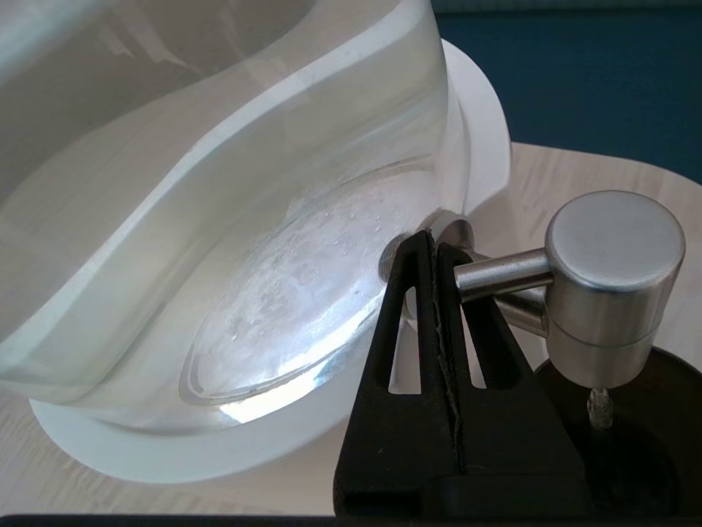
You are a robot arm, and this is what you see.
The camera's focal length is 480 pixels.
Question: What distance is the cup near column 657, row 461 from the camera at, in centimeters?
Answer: Maybe 16.8 centimeters.

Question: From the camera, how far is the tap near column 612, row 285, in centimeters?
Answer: 8.2 centimeters from the camera.

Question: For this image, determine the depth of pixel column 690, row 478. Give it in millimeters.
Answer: Approximately 156 millimeters.

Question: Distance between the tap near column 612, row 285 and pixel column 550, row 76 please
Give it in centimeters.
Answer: Somewhere around 91.9 centimeters.

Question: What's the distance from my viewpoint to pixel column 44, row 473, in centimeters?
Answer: Somewhere near 48.8 centimeters.

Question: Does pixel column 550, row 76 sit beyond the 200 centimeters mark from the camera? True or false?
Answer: False

